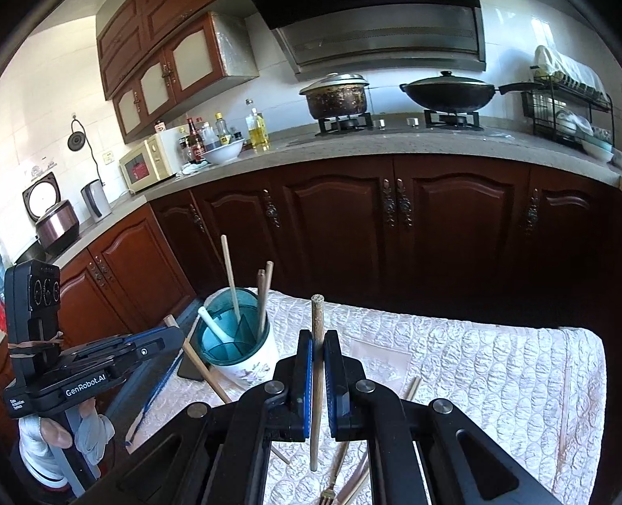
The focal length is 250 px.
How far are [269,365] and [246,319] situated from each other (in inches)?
3.44

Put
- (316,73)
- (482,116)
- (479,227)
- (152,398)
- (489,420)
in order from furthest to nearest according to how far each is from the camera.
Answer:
(316,73)
(482,116)
(479,227)
(152,398)
(489,420)

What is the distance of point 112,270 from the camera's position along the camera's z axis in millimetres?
930

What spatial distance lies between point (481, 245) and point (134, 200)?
1.529m

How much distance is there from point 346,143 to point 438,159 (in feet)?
0.813

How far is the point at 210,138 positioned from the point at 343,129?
2.402 feet

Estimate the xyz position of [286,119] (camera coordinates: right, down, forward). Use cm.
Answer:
(-12.9, -72.4, 119.8)

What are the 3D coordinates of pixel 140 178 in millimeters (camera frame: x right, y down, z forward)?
(-1100, -511, 1281)

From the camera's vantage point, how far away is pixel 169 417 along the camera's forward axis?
1.086 feet

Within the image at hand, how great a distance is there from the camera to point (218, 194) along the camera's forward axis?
91.0 cm

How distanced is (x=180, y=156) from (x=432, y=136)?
131.2 centimetres

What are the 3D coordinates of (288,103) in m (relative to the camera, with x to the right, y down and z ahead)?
(-0.116, -0.797, 1.141)

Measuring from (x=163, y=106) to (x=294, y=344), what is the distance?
4.772 feet

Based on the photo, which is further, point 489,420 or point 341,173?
point 341,173

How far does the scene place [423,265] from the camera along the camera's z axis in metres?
0.747

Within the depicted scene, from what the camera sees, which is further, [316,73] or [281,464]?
[316,73]

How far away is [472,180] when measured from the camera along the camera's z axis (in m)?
0.547

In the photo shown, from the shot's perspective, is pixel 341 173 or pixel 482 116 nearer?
pixel 341 173

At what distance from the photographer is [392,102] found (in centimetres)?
96.2

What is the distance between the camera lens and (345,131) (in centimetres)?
74.6

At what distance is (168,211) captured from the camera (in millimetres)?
1089

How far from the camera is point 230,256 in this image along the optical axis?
109.5 cm

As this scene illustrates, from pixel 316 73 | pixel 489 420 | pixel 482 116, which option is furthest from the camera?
pixel 316 73
